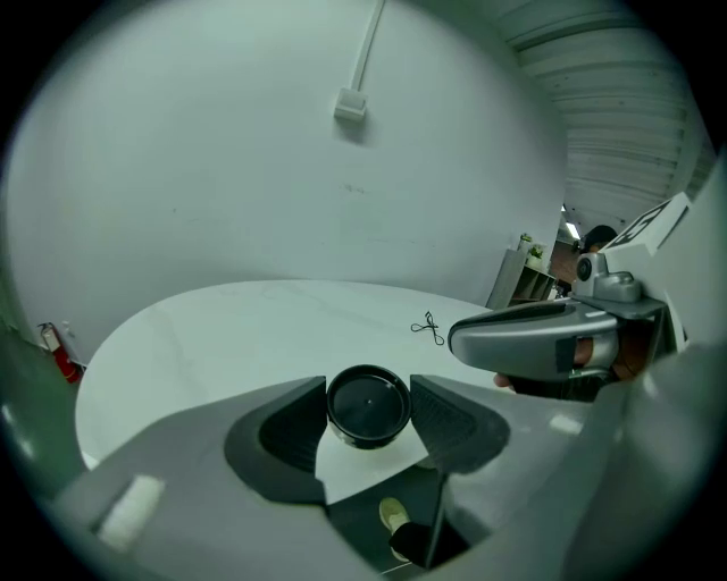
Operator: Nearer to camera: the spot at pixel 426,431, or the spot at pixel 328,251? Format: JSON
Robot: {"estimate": "spot at pixel 426,431"}
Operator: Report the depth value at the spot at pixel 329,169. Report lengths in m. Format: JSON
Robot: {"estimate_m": 0.439}
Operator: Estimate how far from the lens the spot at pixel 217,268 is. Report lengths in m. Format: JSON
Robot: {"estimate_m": 0.443}
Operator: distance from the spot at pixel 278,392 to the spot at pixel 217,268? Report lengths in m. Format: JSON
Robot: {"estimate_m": 0.588}
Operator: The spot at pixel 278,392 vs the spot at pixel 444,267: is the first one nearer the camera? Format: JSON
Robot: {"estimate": true}
